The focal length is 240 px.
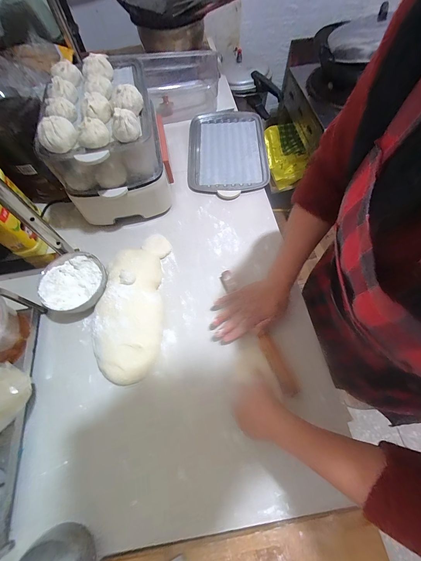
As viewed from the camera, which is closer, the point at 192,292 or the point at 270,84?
the point at 192,292

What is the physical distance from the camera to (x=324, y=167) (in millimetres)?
339

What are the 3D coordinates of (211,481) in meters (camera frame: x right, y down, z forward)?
(0.001, 0.345, 0.406)

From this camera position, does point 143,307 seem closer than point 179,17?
Yes

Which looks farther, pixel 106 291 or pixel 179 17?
pixel 179 17

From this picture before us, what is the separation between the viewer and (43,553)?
34.4 centimetres

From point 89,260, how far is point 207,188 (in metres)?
0.37

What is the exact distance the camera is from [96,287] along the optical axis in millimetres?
524

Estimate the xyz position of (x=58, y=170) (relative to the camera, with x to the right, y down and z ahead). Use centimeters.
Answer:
(-32.1, -23.2, 49.7)

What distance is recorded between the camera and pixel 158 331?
493 mm

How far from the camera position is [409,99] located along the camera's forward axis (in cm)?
17.3

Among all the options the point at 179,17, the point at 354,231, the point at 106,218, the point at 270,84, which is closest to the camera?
the point at 354,231

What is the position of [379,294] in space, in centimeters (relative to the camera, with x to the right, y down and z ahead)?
(13.6, 1.1, 19.0)

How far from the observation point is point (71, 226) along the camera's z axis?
2.279 feet

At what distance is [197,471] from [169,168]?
660 mm

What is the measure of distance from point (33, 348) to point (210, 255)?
1.404ft

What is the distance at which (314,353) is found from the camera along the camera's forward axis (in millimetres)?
481

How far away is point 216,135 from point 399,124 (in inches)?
28.38

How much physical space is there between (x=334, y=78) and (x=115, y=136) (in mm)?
1387

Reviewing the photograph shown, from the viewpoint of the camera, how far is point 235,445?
0.43 meters

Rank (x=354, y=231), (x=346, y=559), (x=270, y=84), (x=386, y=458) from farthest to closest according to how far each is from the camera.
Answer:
(x=270, y=84)
(x=346, y=559)
(x=386, y=458)
(x=354, y=231)

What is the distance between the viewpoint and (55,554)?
34.3 cm

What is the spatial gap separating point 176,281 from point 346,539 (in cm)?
51.8
